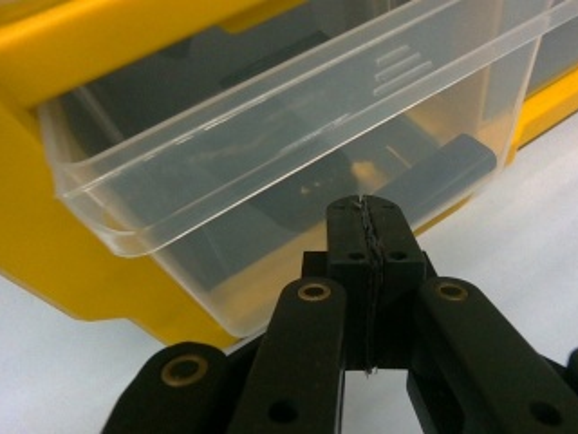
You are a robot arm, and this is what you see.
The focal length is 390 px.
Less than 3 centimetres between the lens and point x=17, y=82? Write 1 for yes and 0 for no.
0
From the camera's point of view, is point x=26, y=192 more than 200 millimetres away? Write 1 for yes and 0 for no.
0
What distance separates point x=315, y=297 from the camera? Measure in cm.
7.1
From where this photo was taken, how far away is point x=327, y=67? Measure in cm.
8.5
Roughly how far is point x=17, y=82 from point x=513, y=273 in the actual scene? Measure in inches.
6.1
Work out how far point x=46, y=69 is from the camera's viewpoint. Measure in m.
0.068
